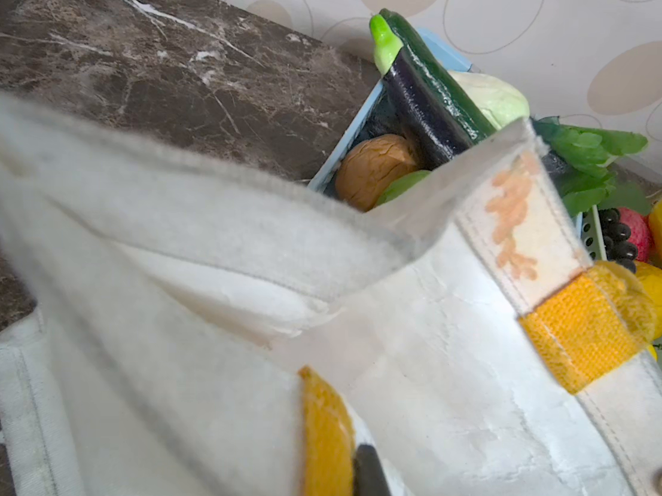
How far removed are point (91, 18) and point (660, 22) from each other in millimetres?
585

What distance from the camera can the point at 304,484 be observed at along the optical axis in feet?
0.25

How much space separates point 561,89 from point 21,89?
1.912 ft

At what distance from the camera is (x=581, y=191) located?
1.188ft

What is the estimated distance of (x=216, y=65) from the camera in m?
0.38

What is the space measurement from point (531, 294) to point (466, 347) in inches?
1.16

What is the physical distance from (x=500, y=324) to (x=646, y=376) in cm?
5.6

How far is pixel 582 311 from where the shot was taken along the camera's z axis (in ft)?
0.47

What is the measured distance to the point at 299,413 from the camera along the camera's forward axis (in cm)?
9.2

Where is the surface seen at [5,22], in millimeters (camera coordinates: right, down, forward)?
(-262, -170, 316)

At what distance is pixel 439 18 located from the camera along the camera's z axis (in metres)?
0.45

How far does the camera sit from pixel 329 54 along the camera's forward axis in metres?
0.45

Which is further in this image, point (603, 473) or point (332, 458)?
point (603, 473)

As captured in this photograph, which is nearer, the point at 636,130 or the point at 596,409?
the point at 596,409

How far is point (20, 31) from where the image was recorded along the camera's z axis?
12.50 inches

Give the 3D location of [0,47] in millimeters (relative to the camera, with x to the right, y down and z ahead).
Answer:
(-258, -146, 306)

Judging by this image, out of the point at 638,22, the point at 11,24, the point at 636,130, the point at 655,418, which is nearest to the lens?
the point at 655,418
